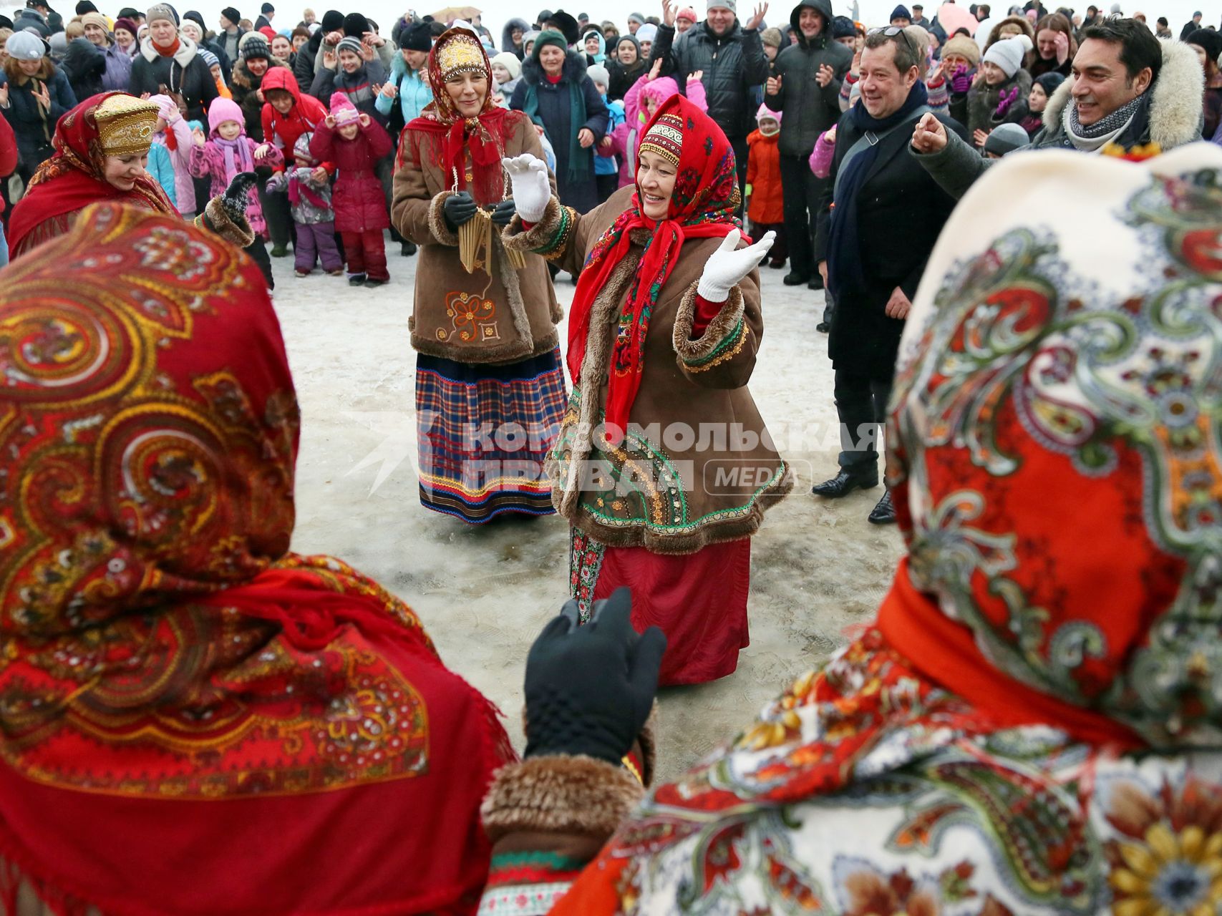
The woman wearing gloves at (663,388) to the red headscarf at (661,254), how far?
[a] 0.26 meters
[b] 0.19 meters
[c] 0.37 meters
-> [c] 0.37 meters
Measure the straight-line distance from the man with scarf at (875,247) to the fur-trimmed coat at (663,403).
[a] 2.80 meters
[b] 5.80 meters
[c] 1.35 meters
[d] 0.65 meters
-> [c] 1.35 meters
Can you tell me whether the fur-trimmed coat at (663,403) or the man with scarf at (875,247) is closer to the camera?
[a] the fur-trimmed coat
[b] the man with scarf
-> [a] the fur-trimmed coat
Between the red headscarf at (661,254) and point (1106,246), which is further from where the shot was taken?
[a] the red headscarf at (661,254)
[b] point (1106,246)
-> [a] the red headscarf at (661,254)
which of the woman wearing gloves at (663,388) and point (604,727) does the camera see from farther away
[a] point (604,727)
[b] the woman wearing gloves at (663,388)
-> [b] the woman wearing gloves at (663,388)
At what distance from the camera does point (1045,421) appear?
[a] 1.13 meters
[b] 1.92 meters
[c] 5.62 meters
[d] 3.29 meters
-> [b] 1.92 meters
How far is point (604,727) from point (1045,421)?
[a] 0.45 meters
[b] 4.12 meters
[c] 0.94 meters
[d] 1.97 meters
-> [c] 0.94 meters
Looking at this photo, what's the depth of point (72,178)?
[a] 6.65 meters
[b] 4.51 meters
[c] 3.06 meters
[d] 2.07 meters
-> [b] 4.51 meters
